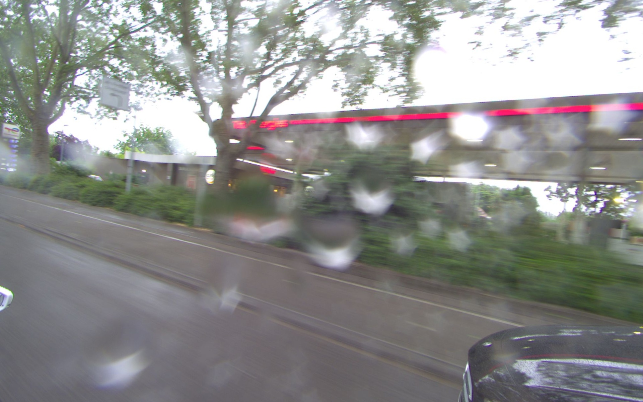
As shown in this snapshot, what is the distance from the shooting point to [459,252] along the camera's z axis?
7.44 metres

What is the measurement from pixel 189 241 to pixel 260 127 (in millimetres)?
9416

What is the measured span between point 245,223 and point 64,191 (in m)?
12.9

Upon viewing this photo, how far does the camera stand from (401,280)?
756cm

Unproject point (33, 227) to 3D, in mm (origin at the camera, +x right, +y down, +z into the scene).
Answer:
(-7666, 447, 8747)

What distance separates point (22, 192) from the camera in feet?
61.9

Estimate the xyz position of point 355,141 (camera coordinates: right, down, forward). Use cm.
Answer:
(96, -194, 974)

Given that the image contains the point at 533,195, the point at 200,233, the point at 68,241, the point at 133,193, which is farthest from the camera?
the point at 533,195

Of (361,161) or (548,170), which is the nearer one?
(361,161)

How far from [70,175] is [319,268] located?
24175 millimetres

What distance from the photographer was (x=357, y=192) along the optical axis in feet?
28.8

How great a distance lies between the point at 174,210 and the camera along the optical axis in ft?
42.4

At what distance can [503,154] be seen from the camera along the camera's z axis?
1801 centimetres

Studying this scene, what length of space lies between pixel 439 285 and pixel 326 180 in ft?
12.0

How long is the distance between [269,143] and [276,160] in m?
9.54

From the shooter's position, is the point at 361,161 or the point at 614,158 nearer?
the point at 361,161

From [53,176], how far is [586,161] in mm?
28681

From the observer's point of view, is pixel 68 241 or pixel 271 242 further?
pixel 271 242

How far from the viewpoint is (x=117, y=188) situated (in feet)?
54.4

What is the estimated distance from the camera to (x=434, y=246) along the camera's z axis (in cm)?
757

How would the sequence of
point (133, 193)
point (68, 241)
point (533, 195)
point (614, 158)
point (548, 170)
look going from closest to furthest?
point (68, 241)
point (133, 193)
point (614, 158)
point (548, 170)
point (533, 195)

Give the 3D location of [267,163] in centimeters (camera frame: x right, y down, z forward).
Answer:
(-609, -483, 3611)

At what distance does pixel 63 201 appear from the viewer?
54.5ft
